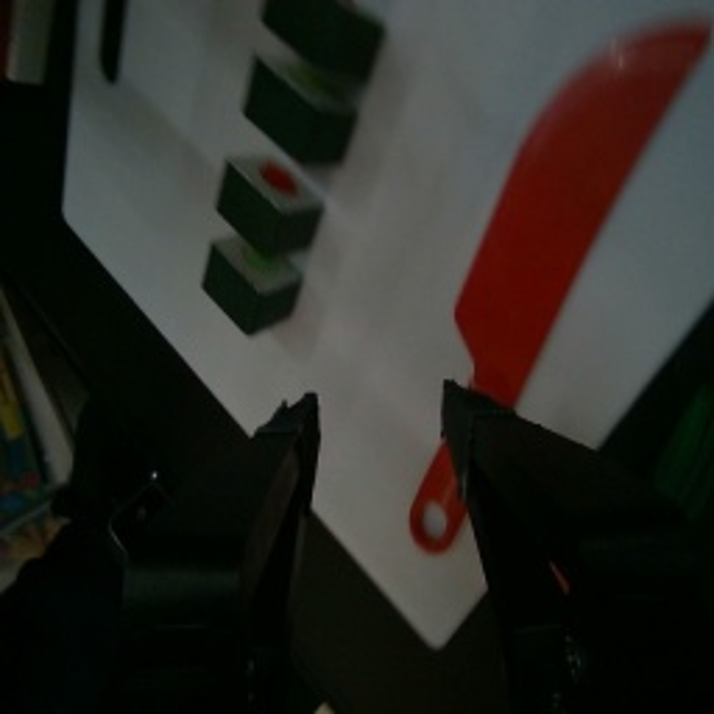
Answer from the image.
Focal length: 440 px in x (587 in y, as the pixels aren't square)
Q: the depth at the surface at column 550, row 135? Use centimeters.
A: 19.3 centimeters
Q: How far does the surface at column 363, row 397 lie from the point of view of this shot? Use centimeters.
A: 25.6 centimeters
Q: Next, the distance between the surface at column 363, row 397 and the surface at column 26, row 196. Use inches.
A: 13.6 inches
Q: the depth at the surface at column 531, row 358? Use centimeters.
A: 21.0 centimeters
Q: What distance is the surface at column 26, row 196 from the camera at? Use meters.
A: 0.381 meters
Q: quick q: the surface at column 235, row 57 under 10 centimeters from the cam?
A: nope
